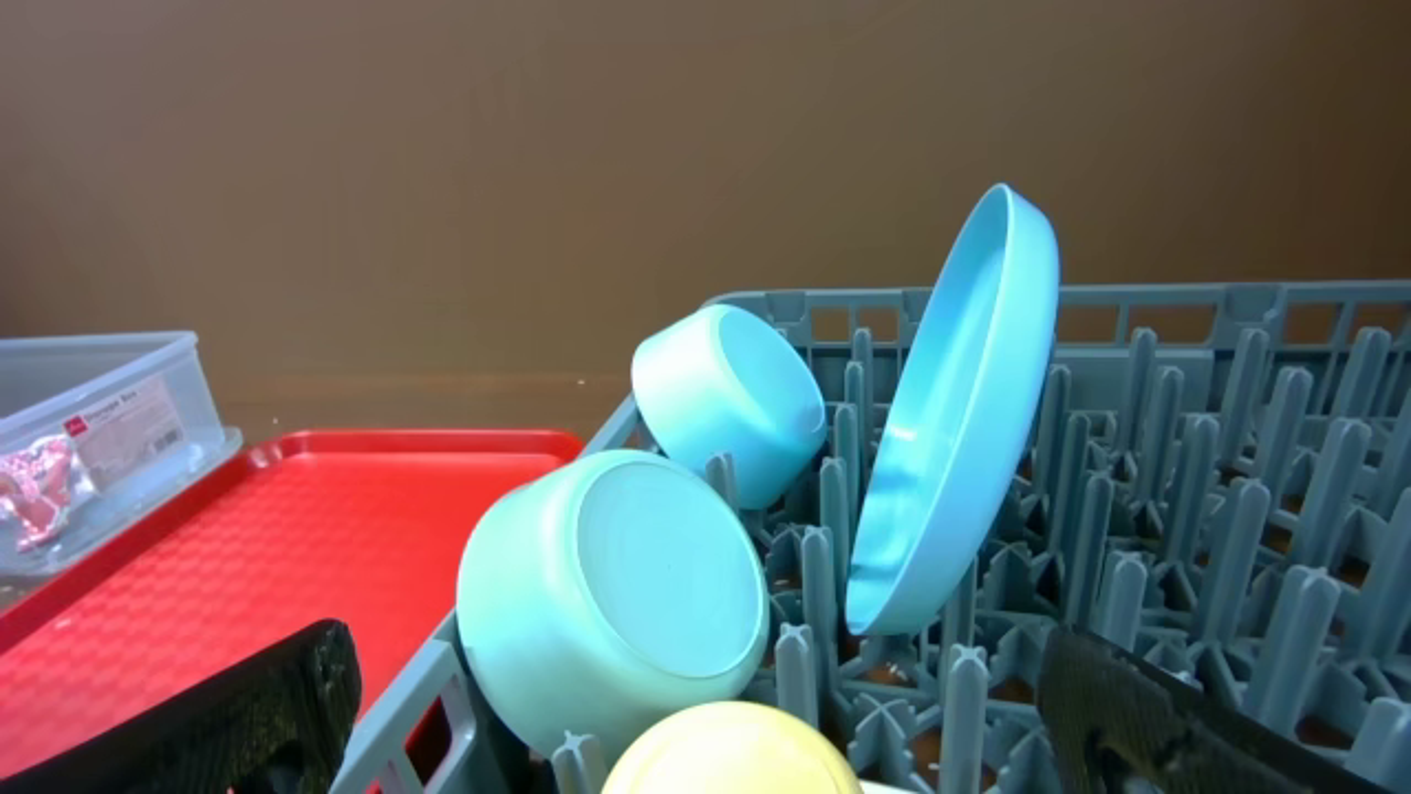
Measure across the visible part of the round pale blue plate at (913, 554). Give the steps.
Actual size ≈ 15.0 cm
Opposite edges: (892, 631), (1028, 205)
Apparent size = √((1028 − 892)² + (631 − 205)²) = 447 px
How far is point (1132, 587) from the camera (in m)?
0.240
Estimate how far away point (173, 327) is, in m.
0.763
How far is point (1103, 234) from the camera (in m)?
0.538
